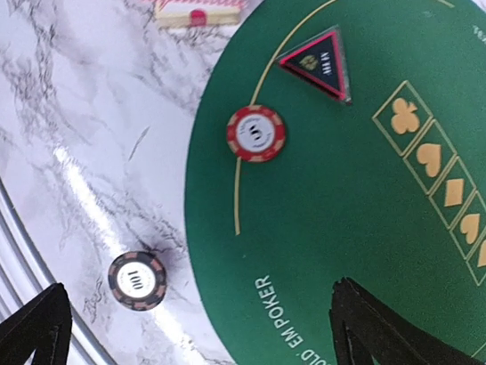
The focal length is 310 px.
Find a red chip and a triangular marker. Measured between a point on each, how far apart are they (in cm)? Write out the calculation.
Red chip: pixel (255, 128), depth ≈ 21.1 cm
Triangular marker: pixel (316, 61), depth ≈ 22.6 cm
Offset across the image ≈ 7.7 cm
Depth offset = 22.6 − 21.1 = 1.5 cm
Straight-line distance = √(offset across the image² + depth offset²) = √(7.7² + 1.5²) = 7.8 cm
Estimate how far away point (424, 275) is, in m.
0.207
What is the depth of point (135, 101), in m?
0.231
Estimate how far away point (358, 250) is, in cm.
21.2
